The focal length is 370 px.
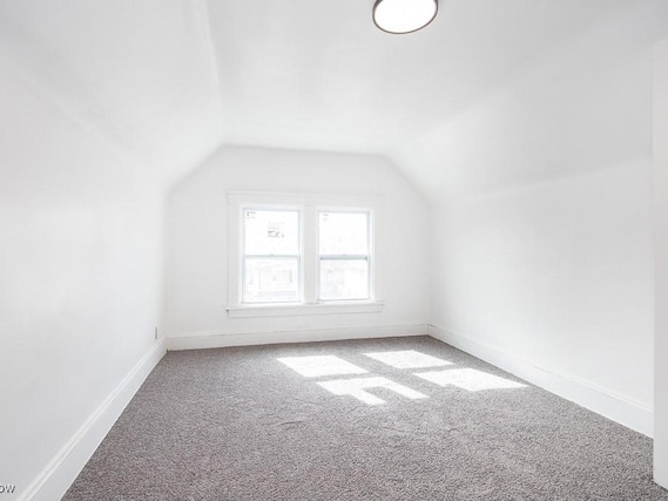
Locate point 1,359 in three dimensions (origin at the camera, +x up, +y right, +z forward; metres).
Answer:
(-0.39, -1.18, 1.28)

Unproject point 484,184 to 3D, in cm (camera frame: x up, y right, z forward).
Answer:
(66, 149, 371)

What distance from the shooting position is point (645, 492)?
5.78 feet

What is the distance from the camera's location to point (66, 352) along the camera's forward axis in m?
1.77

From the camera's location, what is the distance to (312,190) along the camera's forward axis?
460 cm

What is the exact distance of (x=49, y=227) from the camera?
160 centimetres

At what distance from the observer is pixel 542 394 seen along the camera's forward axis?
2946 mm

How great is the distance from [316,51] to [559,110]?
166 centimetres

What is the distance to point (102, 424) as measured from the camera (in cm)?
218

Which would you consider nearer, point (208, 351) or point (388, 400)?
point (388, 400)

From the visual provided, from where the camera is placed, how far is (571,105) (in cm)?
242

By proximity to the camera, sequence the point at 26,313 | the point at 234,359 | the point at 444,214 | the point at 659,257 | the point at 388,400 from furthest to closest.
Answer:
the point at 444,214, the point at 234,359, the point at 388,400, the point at 659,257, the point at 26,313

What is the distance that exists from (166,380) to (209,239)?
1685 mm

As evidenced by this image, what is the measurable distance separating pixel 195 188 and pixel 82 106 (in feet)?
8.11

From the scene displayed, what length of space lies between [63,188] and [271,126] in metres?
2.27

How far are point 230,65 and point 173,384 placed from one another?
2553 millimetres

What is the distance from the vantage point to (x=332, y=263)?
4.81 metres

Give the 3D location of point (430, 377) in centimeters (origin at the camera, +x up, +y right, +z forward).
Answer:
(-114, 86, 334)

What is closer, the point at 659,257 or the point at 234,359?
the point at 659,257

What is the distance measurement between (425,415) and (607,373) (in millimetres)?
1286

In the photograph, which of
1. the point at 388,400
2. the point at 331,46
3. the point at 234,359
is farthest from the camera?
the point at 234,359

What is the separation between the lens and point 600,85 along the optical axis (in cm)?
221

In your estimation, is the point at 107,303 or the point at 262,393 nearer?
the point at 107,303
